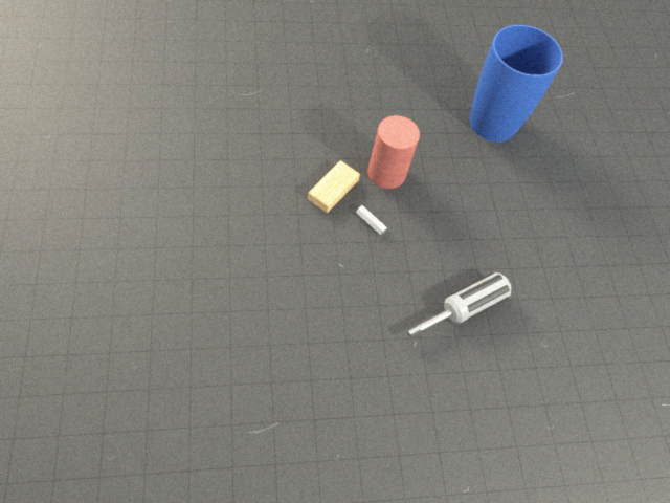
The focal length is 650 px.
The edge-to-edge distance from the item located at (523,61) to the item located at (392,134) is 84 millimetres.
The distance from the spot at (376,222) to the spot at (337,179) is 54 millimetres.
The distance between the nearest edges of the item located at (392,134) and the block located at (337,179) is 12 millimetres.
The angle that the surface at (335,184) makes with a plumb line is 90°.
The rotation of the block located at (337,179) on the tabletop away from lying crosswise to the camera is 52°.
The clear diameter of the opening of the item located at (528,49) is 61 millimetres.
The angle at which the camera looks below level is 60°.
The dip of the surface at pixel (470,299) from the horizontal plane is 7°.
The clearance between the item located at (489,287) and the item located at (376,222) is 83 millimetres.
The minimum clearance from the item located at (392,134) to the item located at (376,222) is 31 millimetres.
